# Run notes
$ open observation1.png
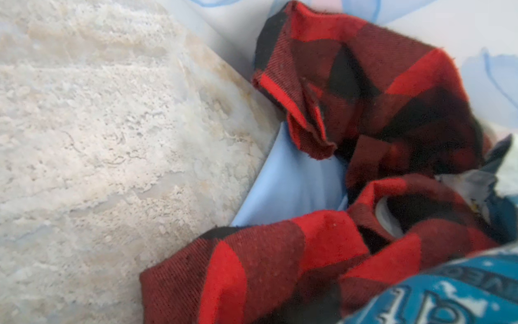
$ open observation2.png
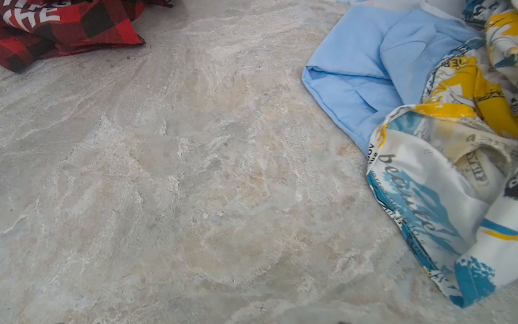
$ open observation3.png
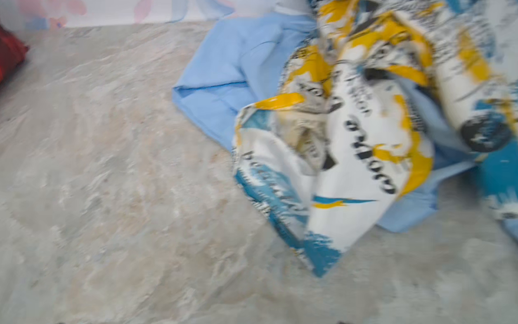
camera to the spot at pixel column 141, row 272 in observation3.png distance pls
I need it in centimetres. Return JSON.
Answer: {"value_cm": 25.4}
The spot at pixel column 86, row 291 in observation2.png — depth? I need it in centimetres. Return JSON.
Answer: {"value_cm": 22.4}
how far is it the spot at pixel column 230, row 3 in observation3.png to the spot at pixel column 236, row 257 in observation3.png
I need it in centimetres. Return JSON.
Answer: {"value_cm": 43.5}
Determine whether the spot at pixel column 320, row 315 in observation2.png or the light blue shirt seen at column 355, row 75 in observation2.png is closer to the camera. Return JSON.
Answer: {"value": "spot at pixel column 320, row 315 in observation2.png"}
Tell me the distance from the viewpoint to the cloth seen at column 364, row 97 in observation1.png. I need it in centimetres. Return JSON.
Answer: {"value_cm": 19.4}
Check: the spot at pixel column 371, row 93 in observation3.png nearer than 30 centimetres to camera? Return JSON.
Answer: {"value": true}
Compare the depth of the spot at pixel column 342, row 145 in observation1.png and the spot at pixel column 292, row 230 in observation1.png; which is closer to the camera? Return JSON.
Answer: {"value": "spot at pixel column 292, row 230 in observation1.png"}
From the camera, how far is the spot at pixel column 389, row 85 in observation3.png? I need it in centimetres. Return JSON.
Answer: {"value_cm": 28.1}
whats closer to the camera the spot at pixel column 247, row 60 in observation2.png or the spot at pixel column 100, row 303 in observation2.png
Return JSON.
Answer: {"value": "spot at pixel column 100, row 303 in observation2.png"}
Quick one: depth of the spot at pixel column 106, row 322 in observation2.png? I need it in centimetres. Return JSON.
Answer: {"value_cm": 21.5}
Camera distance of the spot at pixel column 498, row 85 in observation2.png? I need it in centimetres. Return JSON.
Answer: {"value_cm": 37.9}
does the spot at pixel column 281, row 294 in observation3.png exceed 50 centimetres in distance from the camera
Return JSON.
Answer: {"value": false}
